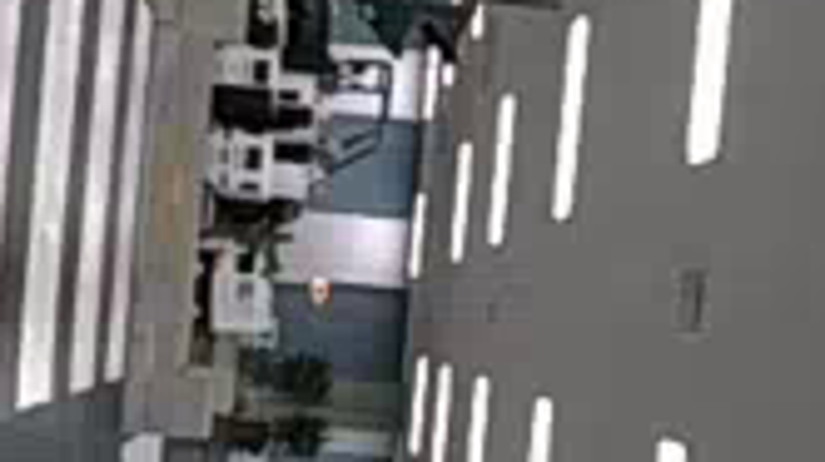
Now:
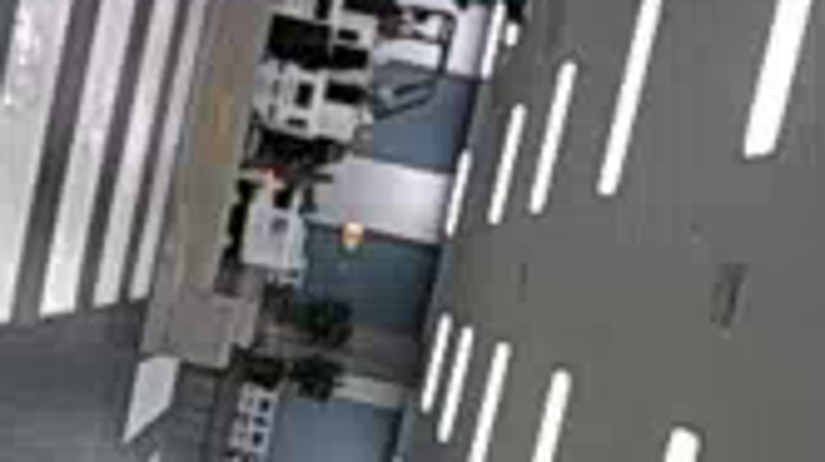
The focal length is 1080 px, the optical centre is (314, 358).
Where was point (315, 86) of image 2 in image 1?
[263, 149]
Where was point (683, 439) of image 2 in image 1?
[670, 450]
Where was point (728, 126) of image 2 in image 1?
[669, 137]
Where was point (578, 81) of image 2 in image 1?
[519, 112]
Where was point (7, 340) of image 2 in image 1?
out of view
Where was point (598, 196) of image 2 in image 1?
[554, 221]
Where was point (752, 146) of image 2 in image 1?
[696, 153]
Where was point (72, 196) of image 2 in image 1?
[35, 288]
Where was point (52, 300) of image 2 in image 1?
[27, 393]
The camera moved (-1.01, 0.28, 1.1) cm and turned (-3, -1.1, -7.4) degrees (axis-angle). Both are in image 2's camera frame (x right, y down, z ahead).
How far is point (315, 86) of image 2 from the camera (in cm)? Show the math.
In image 1: (263, 149)
Lens distortion: small
Corrected for the turn = (263, 149) rotated by (3, 1.1, 7.4) degrees = (315, 86)
Shift in x = 315 - 315 = 0 px, too small to triangulate
Estimated depth ~ 963.3 cm
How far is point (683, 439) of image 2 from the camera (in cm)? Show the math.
In image 1: (670, 450)
Lens distortion: small
Corrected for the turn = (670, 450) rotated by (3, 1.1, 7.4) degrees = (680, 440)
Shift in x = 680 - 683 = -3 px, too small to triangulate
Estimated depth ~ 449.8 cm
